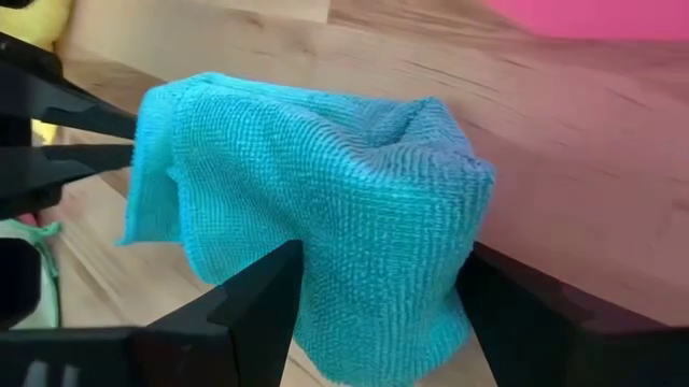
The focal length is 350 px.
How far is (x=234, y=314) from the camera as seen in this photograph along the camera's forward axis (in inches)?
2.41

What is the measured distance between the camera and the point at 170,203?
14.7 centimetres

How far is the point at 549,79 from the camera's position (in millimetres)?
94

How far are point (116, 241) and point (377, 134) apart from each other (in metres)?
0.237

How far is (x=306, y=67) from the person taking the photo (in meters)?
0.141

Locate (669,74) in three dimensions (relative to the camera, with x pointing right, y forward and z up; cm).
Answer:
(7.4, 8.1, 2.8)

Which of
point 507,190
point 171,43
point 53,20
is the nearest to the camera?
point 507,190

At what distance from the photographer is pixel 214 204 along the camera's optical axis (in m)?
0.127

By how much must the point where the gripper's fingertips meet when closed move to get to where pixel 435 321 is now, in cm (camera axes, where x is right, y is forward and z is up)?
(1.4, -0.9, -1.8)

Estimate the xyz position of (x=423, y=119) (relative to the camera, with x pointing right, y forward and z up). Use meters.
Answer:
(0.022, 0.103, 0.022)

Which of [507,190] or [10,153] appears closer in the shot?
[507,190]

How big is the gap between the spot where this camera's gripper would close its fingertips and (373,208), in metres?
0.028

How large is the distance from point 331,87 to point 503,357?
105 millimetres

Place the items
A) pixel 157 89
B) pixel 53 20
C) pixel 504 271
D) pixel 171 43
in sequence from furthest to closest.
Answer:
1. pixel 53 20
2. pixel 171 43
3. pixel 157 89
4. pixel 504 271

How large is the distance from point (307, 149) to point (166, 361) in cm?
6.6

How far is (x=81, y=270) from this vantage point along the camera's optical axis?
298mm

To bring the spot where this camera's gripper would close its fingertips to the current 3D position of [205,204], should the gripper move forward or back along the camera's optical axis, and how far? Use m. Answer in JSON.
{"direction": "forward", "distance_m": 0.019}

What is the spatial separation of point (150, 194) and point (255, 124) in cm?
6.6

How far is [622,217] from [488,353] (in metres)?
0.048

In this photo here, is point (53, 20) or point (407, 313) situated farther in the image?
point (53, 20)

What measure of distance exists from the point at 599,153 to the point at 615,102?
1.3cm

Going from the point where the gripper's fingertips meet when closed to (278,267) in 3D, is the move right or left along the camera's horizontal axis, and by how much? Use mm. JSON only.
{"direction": "left", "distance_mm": 28}

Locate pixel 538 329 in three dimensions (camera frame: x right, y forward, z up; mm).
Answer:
(37, 67, -26)

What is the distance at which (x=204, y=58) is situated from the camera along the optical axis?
17.8 centimetres

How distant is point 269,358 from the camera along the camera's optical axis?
0.074 meters

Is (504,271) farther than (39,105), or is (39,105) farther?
(39,105)

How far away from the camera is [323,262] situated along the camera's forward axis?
101 mm
